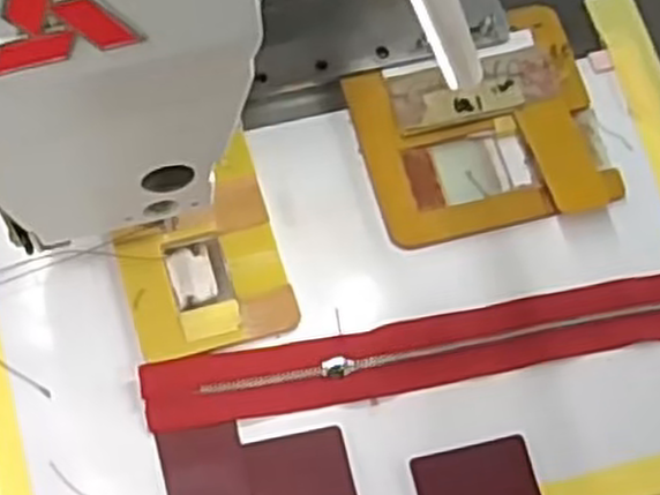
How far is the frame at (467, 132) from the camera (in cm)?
42.5
